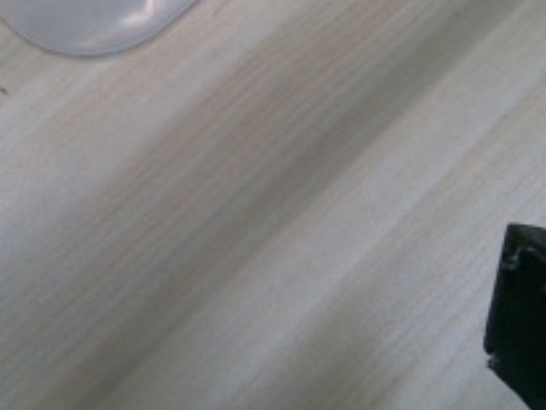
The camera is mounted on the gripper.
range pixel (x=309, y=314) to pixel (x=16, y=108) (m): 0.09
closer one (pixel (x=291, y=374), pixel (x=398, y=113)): pixel (x=291, y=374)
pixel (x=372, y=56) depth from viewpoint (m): 0.16
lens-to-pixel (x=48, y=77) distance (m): 0.14
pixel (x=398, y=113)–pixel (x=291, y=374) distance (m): 0.07
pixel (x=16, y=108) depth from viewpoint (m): 0.14
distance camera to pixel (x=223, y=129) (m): 0.14
